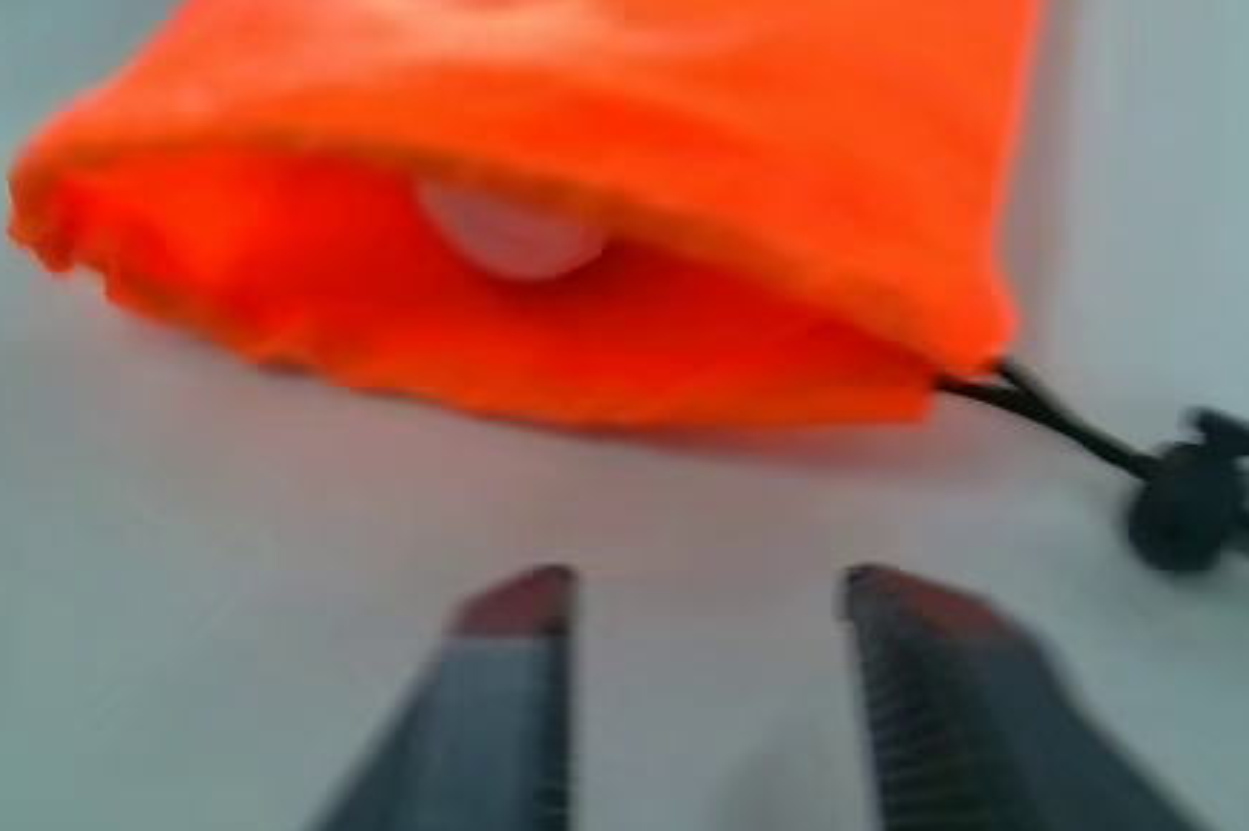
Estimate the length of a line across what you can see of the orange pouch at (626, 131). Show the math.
True span ≈ 13.2 cm
Edges: (38, 131), (1015, 131)
Span in pixels = 1015 - 38 = 977 px
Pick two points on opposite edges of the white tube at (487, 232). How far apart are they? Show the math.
True span ≈ 2.4 cm
Edges: (425, 216), (588, 260)
Span in pixels = sqrt((588 - 425)^2 + (260 - 216)^2) = 169 px
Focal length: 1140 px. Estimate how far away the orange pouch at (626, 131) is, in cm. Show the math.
Depth = focal length * true span / span in pixels = 1140 * 13.2 / 977 = 15.4 cm
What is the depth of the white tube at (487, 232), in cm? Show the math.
Depth = focal length * true span / span in pixels = 1140 * 2.4 / 169 = 16.2 cm
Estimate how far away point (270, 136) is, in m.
0.137
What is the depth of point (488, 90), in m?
0.140
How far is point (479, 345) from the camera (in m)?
0.156
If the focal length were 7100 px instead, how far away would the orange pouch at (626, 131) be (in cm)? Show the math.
Depth = focal length * true span / span in pixels = 7100 * 13.2 / 977 = 95.9 cm
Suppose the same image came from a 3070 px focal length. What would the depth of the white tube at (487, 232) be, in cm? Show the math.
Depth = focal length * true span / span in pixels = 3070 * 2.4 / 169 = 43.6 cm
